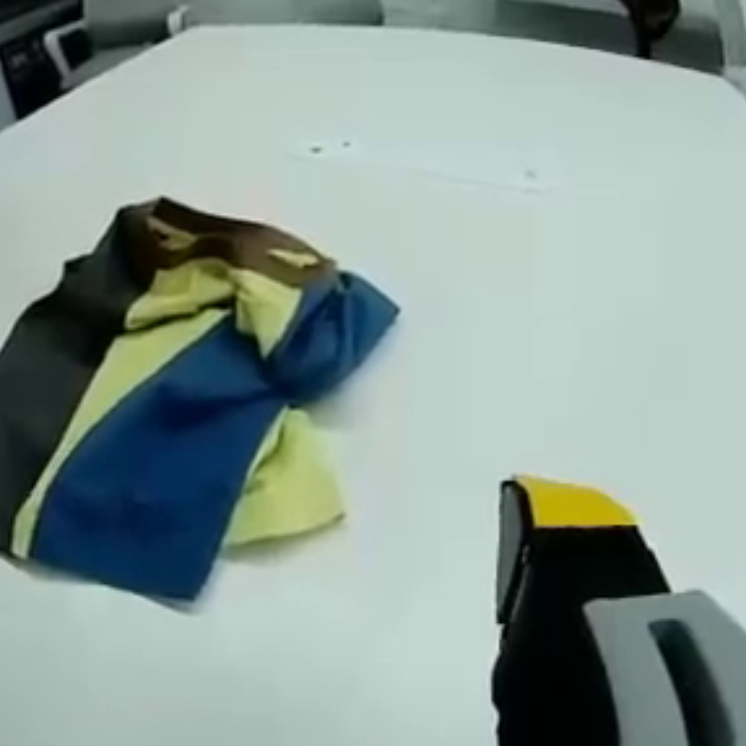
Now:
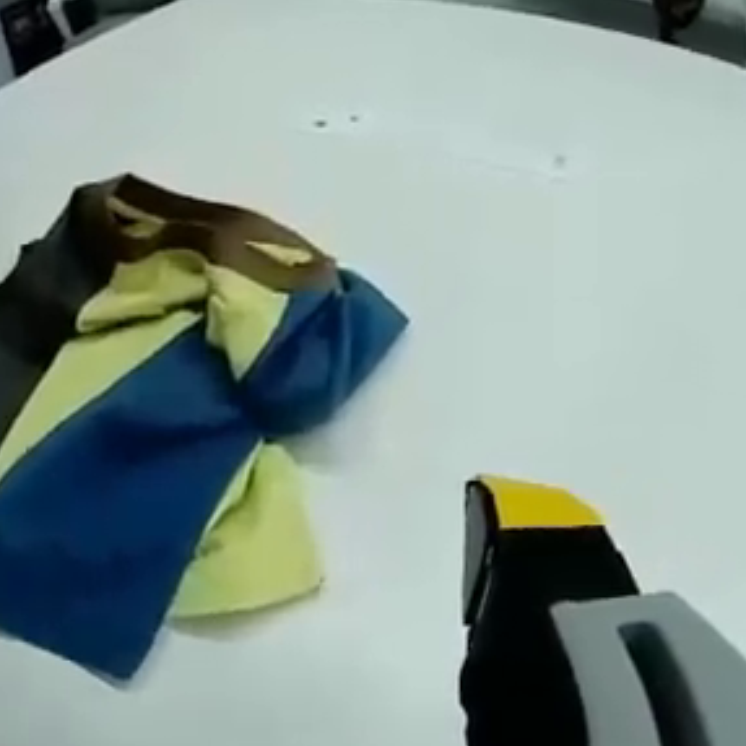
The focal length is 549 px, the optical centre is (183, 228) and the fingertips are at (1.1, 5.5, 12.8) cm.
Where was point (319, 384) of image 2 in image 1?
[329, 360]
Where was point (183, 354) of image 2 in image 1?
[218, 342]
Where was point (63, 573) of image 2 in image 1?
[129, 522]
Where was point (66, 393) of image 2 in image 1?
[121, 378]
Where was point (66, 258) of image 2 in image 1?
[113, 268]
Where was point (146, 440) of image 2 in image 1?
[193, 410]
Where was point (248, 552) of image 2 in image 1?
[282, 492]
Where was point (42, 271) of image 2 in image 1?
[91, 280]
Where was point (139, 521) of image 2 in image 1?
[190, 474]
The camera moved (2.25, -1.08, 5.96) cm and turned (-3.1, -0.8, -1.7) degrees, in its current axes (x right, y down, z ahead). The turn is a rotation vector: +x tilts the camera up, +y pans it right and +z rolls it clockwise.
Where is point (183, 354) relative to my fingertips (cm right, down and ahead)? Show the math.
Match in image 1: (218, 342)
Lens distortion: small
Corrected for the turn = (218, 342) rotated by (3.1, 0.8, 1.7) degrees = (222, 313)
Disparity in y = 313 - 354 = -41 px
Pixels from centre = 313 - 228 = 85 px
Depth = (focal length * move down - pixels from centre * move ahead) / disparity = (549 * (-1.08) - 85 * 5.96) / (-41) = (-592.92 - 506.6) / (-41) = -1099.52 / (-41) = 26.8 cm
Right of the camera = (x - centre x) * depth / focal length = (183 - 183) * 26.8 / 549 = 0.0 cm
Down from the camera = (y - centre y) * depth / focal length = (354 - 228) * 26.8 / 549 = 6.2 cm
From the fingertips = (right, down, depth) - fingertips = (0.0, 6.2, 26.8) - (1.1, 5.5, 12.8) = (-1.1, 0.7, 14.0) cm
If I closed now, would that point be between the fingertips? no
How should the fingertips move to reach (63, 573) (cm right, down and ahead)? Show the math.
Match in image 1: (129, 522)
Lens distortion: too large to triangulate
Estimated depth ~ 18.1 cm
Right of the camera ~ -4.7 cm
Down from the camera ~ 13.5 cm
From the fingertips = (right, down, depth) - fingertips = (-4.7, 13.5, 18.1) - (1.1, 5.5, 12.8) = (-5.8, 8.0, 5.3) cm
If I closed now, would that point be between the fingertips? no
